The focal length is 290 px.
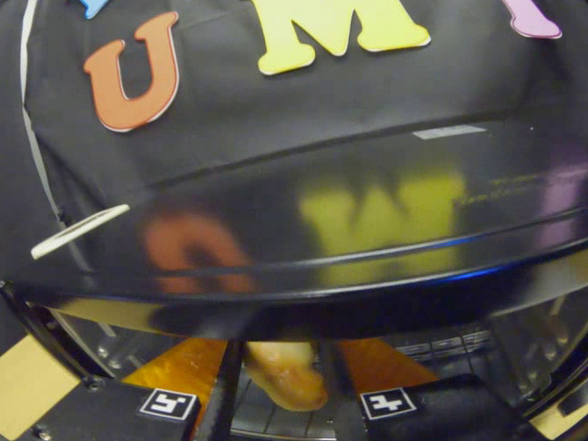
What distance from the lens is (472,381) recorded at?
6.5 cm

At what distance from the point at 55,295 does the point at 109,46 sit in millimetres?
769

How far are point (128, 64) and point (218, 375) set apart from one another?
2.386 feet

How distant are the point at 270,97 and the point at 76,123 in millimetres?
550

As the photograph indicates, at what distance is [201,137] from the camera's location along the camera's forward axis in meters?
0.531

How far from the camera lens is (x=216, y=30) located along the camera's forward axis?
45.9 centimetres

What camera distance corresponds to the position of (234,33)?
0.460 meters

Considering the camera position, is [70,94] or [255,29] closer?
[255,29]

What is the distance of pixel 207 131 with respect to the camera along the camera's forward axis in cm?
52.7

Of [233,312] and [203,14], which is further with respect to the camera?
[203,14]

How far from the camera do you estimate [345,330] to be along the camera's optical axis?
0.066 m

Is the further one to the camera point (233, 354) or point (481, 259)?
point (233, 354)

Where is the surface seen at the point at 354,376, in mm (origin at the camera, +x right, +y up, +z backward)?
(22, -62, -86)

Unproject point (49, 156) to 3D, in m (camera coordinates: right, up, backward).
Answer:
(-0.741, 0.211, -0.616)

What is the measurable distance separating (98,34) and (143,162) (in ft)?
1.577

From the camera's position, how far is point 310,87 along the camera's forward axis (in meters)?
0.472

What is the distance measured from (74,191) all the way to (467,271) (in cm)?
88.2

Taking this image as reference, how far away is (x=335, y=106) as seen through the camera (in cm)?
47.5

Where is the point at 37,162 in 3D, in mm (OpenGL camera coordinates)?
(-781, 192, -594)

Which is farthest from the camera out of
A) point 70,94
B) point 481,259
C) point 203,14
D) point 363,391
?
point 70,94

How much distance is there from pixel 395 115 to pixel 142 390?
525 mm

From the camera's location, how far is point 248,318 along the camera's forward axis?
68mm

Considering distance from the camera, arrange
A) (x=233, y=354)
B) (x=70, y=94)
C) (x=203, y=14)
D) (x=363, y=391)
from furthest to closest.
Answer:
(x=70, y=94)
(x=203, y=14)
(x=233, y=354)
(x=363, y=391)
